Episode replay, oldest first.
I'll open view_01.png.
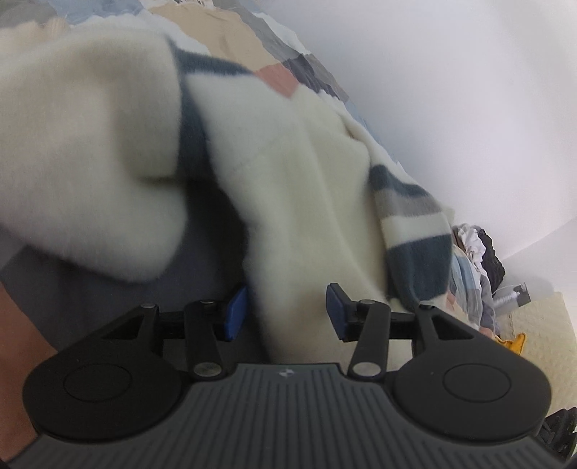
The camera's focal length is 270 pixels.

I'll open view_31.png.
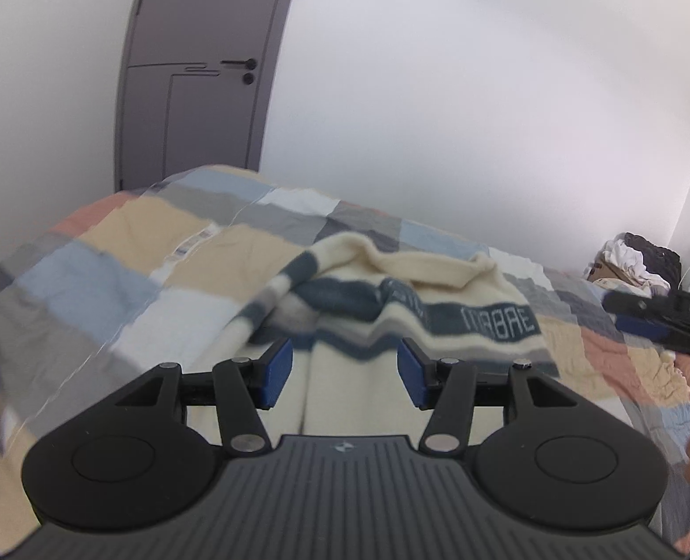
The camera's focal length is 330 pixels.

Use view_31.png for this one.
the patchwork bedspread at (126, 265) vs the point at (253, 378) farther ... the patchwork bedspread at (126, 265)
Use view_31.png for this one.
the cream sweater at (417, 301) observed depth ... 52 centimetres
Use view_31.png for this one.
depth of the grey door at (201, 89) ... 136 centimetres
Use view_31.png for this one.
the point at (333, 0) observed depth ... 107 centimetres
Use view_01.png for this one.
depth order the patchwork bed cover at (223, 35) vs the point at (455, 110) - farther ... the point at (455, 110)
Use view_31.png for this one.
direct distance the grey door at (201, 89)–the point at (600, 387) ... 191 centimetres
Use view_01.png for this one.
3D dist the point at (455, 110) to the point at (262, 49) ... 116 centimetres
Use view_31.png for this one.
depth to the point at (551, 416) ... 6 centimetres
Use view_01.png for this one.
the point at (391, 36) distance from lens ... 102 centimetres
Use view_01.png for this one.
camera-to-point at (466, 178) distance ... 132 centimetres
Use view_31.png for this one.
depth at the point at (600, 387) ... 47 centimetres
